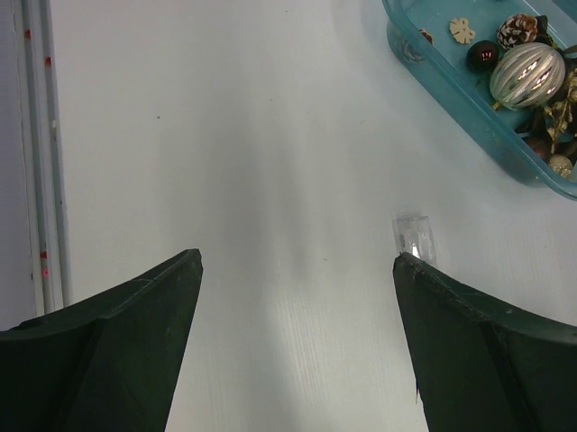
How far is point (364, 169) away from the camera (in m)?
0.439

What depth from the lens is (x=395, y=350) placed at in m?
0.416

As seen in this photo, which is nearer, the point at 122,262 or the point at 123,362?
the point at 123,362

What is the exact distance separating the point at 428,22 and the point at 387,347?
424mm

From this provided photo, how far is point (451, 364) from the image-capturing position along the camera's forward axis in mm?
93

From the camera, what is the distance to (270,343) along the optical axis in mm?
407

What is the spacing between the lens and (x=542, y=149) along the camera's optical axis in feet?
1.364

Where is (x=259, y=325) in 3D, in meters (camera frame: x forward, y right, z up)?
(0.408, -0.039, -0.126)

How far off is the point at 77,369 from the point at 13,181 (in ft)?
1.557

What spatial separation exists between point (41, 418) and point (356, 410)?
16.13 inches

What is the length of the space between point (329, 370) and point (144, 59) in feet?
1.441

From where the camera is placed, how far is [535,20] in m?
0.440

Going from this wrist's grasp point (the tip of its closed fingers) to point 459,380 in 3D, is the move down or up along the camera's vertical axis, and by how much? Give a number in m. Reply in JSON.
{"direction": "down", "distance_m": 0.022}

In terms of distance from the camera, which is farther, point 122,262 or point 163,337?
point 122,262

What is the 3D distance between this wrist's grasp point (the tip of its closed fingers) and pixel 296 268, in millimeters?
273

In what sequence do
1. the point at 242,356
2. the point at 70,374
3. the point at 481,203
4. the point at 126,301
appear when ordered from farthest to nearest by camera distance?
the point at 481,203 → the point at 242,356 → the point at 126,301 → the point at 70,374

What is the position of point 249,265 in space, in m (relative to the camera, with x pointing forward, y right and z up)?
(0.415, -0.052, -0.057)

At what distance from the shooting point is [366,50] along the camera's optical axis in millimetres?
458

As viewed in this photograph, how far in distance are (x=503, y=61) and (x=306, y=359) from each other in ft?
1.384

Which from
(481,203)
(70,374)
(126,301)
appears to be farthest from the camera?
(481,203)

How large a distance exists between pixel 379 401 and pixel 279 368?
12.3 cm

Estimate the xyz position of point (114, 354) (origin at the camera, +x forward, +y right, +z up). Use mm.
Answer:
(81, -41, -32)

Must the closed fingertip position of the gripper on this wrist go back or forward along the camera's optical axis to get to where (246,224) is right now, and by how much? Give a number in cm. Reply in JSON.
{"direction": "forward", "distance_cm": 27.1}

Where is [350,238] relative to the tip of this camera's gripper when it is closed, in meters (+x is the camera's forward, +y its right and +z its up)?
(0.278, 0.068, -0.008)

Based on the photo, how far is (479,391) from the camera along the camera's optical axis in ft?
0.258

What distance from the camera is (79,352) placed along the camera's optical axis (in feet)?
0.224

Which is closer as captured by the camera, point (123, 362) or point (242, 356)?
point (123, 362)
